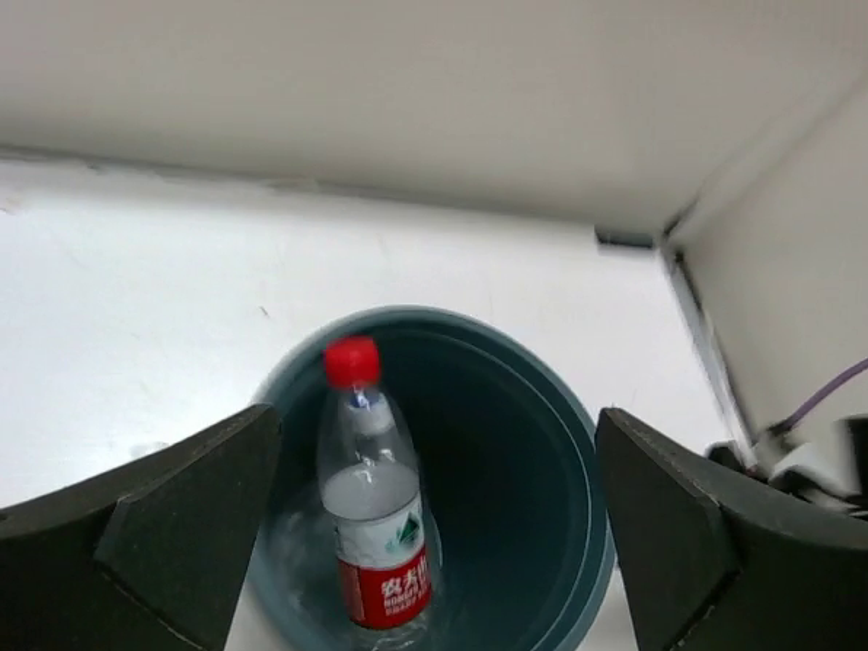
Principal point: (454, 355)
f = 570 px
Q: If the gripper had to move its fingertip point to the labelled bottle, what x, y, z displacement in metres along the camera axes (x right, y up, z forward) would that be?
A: (-0.049, -0.049, 0.208)
